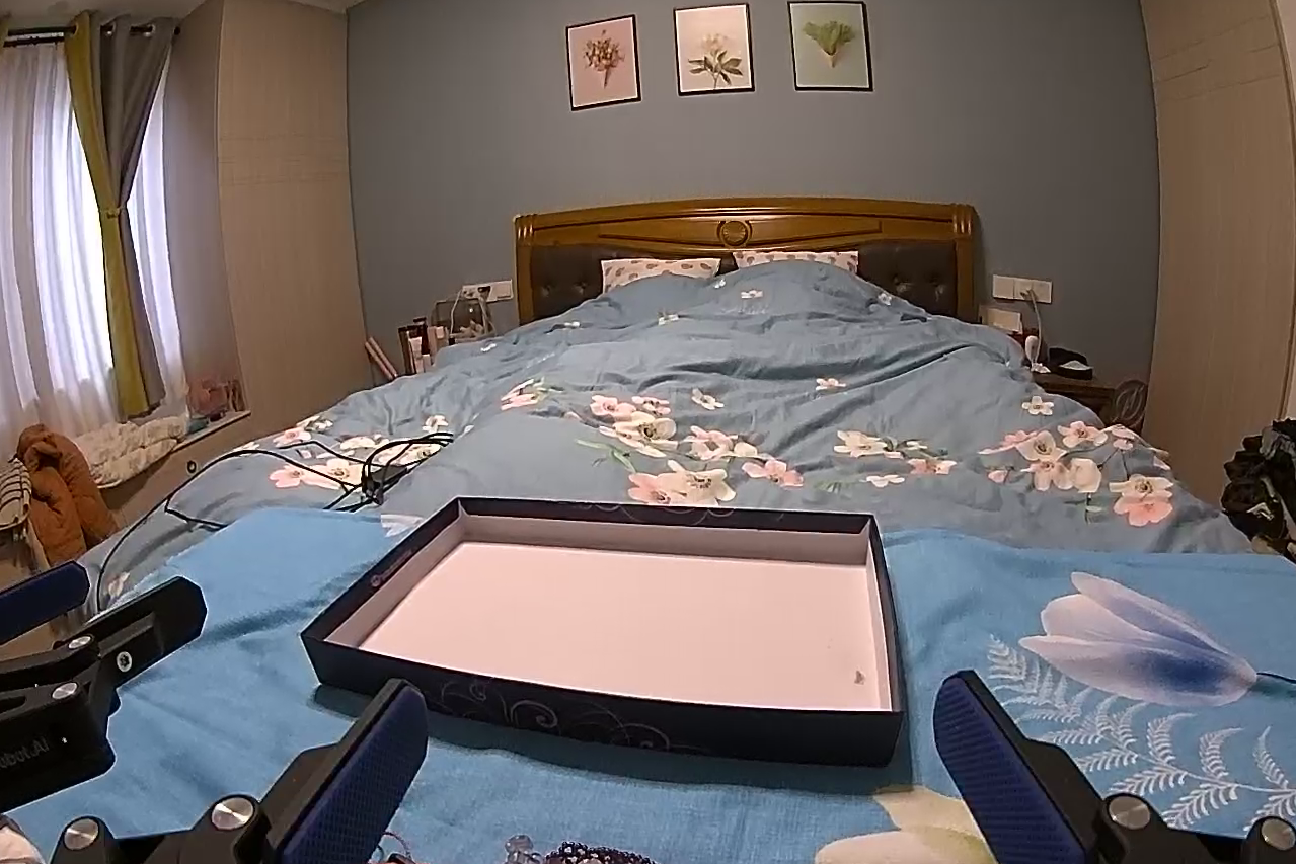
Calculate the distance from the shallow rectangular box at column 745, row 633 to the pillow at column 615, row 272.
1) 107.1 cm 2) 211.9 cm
2
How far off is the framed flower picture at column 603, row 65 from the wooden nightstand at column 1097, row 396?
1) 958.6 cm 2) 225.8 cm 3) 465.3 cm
2
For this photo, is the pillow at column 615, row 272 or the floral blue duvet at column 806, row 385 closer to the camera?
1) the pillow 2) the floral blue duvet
2
